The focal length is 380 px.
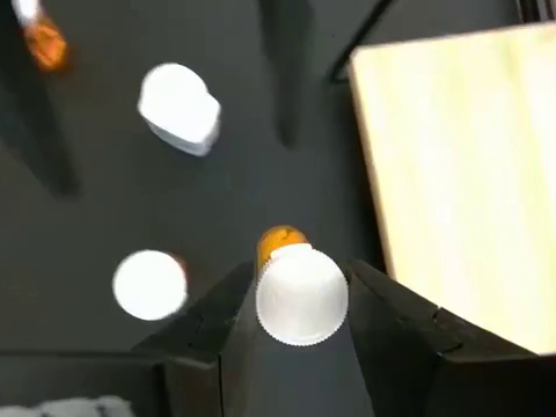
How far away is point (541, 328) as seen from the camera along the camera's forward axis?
0.306 metres

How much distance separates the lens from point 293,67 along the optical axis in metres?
0.098

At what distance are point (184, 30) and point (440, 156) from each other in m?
0.239

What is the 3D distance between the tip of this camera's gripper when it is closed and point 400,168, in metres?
0.212

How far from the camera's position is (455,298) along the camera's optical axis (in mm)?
297

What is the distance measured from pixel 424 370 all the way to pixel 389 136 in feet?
0.836

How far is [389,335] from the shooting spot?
2.96 inches

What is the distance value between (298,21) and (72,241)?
0.280 metres

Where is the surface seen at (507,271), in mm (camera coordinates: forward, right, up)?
(304, 183, -50)

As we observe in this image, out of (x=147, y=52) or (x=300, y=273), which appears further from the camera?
(x=147, y=52)

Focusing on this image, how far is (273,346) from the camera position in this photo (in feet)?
1.046

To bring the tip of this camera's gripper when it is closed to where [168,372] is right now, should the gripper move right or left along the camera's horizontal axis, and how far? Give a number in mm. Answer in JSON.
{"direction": "left", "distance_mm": 16}

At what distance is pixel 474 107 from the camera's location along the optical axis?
0.307 metres

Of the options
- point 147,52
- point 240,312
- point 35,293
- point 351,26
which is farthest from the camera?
point 351,26

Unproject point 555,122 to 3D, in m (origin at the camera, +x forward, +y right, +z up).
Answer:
(0.317, 0.228, 0.071)

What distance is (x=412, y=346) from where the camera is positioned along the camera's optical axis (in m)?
0.066

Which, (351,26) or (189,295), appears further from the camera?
(351,26)

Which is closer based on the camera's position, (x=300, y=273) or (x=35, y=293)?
(x=300, y=273)

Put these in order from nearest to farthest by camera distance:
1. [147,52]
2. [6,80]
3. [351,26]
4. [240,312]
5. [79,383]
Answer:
[79,383]
[240,312]
[6,80]
[147,52]
[351,26]

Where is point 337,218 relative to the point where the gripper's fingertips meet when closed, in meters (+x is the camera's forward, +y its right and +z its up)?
(0.224, 0.046, 0.010)

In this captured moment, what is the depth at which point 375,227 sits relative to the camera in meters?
0.338

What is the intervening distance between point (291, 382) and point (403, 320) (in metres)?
0.281

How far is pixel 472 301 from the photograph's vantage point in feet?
0.979

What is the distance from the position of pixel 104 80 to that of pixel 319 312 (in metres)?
0.295

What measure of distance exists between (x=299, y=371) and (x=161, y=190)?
0.193m

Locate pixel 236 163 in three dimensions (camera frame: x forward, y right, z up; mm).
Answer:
(323, -36, 38)

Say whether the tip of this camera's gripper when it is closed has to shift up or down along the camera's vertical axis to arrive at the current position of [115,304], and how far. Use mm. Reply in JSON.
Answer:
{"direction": "down", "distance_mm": 60}
